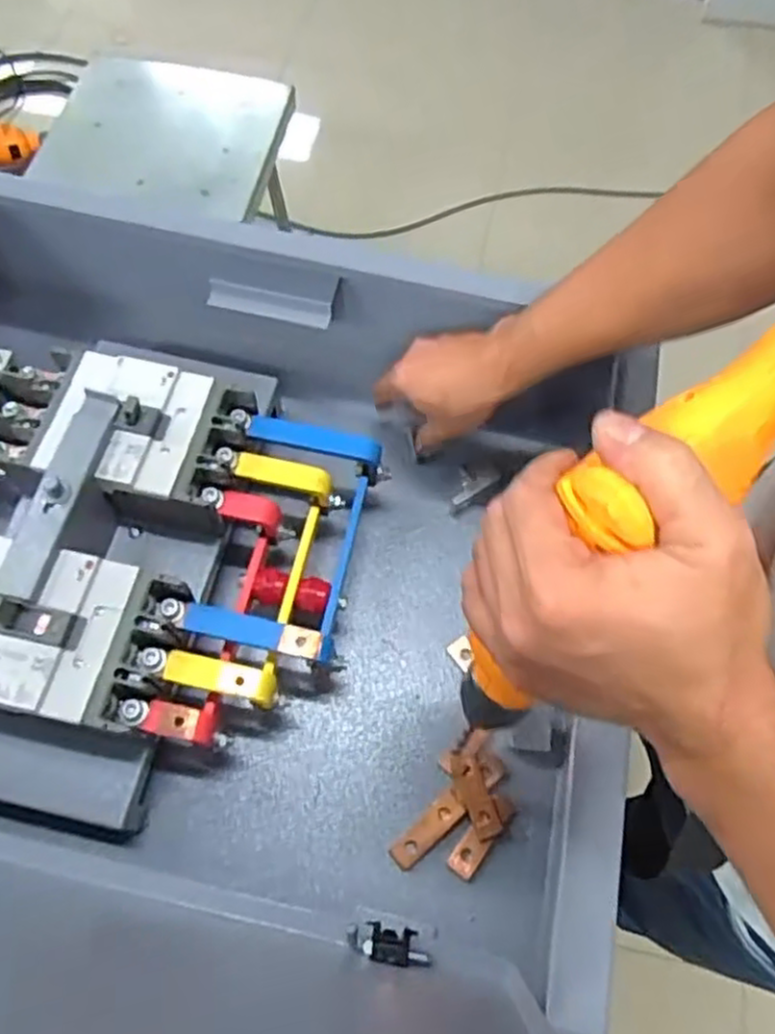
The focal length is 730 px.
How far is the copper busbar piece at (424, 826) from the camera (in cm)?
52.7
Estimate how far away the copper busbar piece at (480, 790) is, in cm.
53.8
